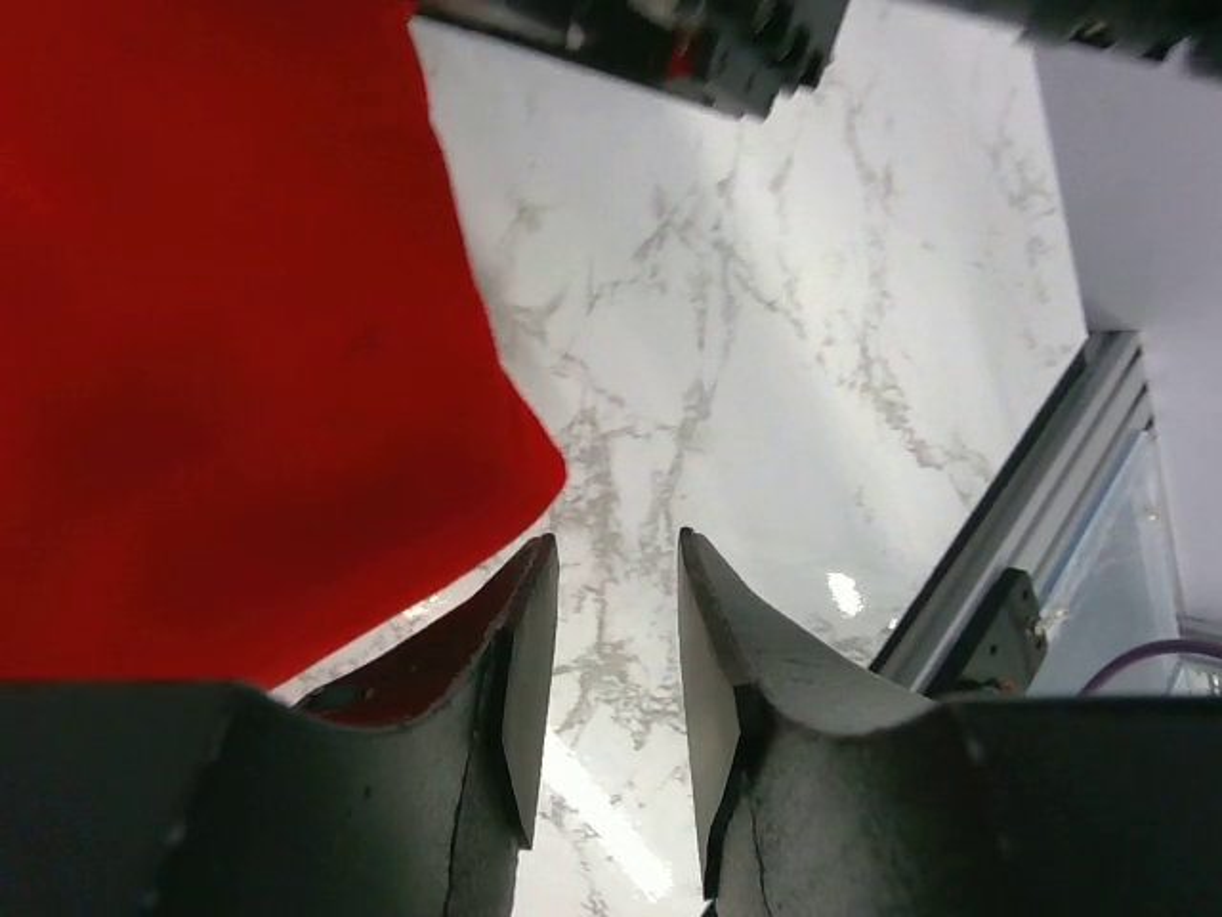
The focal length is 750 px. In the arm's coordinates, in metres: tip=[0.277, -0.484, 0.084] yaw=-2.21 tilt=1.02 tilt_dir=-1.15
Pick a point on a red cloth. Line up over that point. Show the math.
Red cloth: pixel (270, 434)
Spot straight below the gripper: (521, 535)
Gap right in the image: about -0.053 m
Gap up in the image: about 0.024 m
Image right, in the arm's axes = (cos(yaw), sin(yaw)) = (cos(-2.21), sin(-2.21)) = (-0.597, -0.803)
Image up, in the arm's axes = (-sin(yaw), cos(yaw)) = (0.803, -0.597)
Move = gap right * image right + gap up * image up = -0.053 * (-0.597, -0.803) + 0.024 * (0.803, -0.597) = (0.051, 0.028) m
Goal = tip + move = (0.277, -0.484) + (0.051, 0.028) = (0.328, -0.456) m
Length of the move = sqrt(0.051^2 + 0.028^2) = 0.058 m
Already lined up (within 0.02 m)? 0.058 >= 0.02, so no
